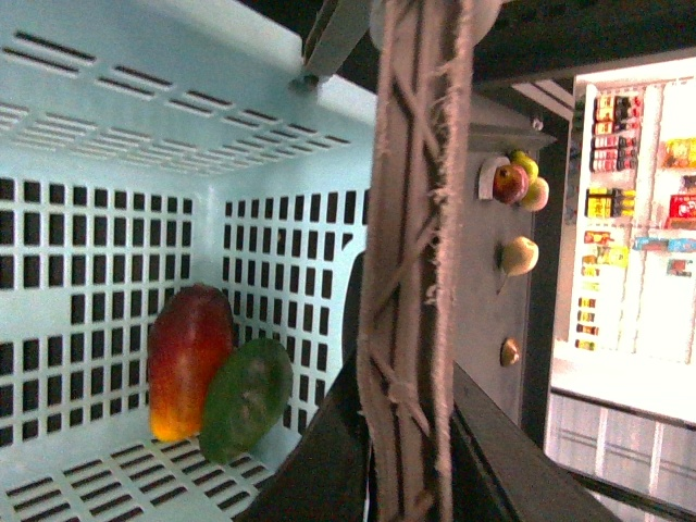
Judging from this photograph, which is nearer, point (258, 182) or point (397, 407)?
point (397, 407)

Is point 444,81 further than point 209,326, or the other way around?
point 209,326

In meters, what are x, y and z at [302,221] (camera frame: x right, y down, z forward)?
(-0.033, -0.034, 0.325)

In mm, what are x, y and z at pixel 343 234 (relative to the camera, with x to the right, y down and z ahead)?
(-3, -23, 307)

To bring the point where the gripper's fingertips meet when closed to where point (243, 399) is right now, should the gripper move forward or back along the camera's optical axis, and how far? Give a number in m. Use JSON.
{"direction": "forward", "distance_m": 0.201}

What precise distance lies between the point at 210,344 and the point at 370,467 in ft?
0.893

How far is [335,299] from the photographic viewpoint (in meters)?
0.315

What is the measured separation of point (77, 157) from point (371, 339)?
285 mm

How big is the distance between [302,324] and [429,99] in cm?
27.2

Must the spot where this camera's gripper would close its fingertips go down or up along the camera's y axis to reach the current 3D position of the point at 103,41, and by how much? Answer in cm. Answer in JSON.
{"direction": "up", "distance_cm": 9.2}

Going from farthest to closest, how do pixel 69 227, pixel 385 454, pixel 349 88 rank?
pixel 69 227 → pixel 349 88 → pixel 385 454

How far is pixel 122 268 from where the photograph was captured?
32.1 centimetres

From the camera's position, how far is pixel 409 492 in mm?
70

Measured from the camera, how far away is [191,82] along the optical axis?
0.172 meters

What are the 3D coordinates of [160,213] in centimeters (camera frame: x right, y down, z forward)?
(-14.7, -4.2, 34.0)

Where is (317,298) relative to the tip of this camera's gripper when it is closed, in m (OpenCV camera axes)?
(-0.033, 0.005, 0.221)

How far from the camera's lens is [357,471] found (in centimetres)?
6.4

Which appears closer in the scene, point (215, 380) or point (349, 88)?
point (349, 88)

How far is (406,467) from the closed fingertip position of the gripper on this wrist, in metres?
0.034

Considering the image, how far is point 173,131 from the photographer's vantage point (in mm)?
233

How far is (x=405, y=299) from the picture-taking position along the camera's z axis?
72 millimetres

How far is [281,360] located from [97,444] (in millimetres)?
149

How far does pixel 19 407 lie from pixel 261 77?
26.7 cm

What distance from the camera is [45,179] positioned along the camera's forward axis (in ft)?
0.905

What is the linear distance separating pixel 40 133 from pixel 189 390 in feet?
0.622

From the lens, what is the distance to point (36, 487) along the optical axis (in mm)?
272

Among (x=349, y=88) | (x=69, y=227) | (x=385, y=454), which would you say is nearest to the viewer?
(x=385, y=454)
